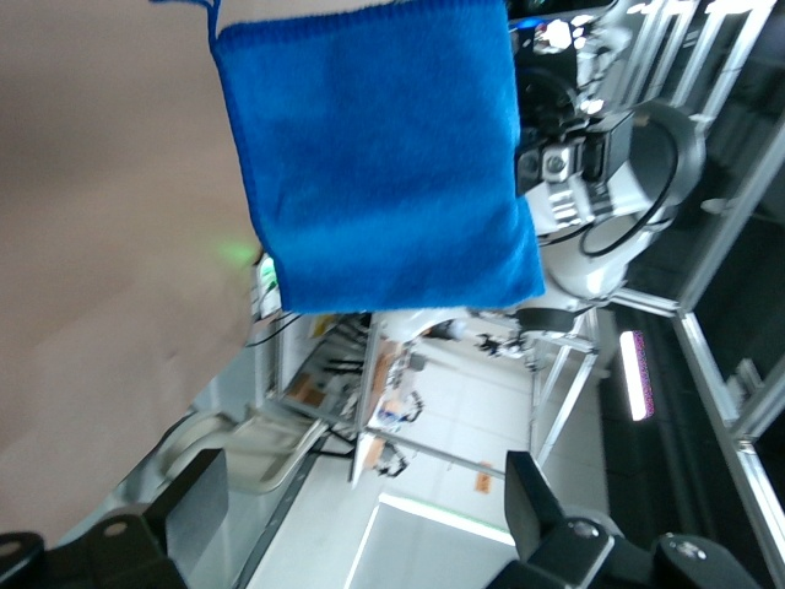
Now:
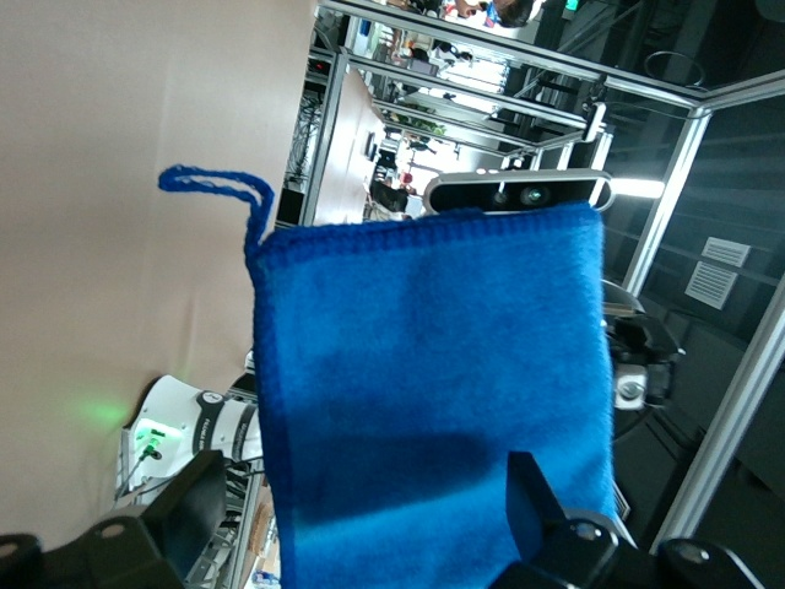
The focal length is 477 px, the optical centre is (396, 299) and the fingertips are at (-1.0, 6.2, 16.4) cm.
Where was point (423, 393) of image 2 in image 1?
[347, 147]
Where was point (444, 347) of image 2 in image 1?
[358, 112]
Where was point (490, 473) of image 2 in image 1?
[399, 207]
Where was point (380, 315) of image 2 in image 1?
[310, 89]
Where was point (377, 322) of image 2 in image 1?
[309, 94]
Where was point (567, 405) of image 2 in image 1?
[464, 160]
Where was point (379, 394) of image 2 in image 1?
[315, 148]
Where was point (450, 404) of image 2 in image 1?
[367, 155]
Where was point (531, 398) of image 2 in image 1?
[431, 152]
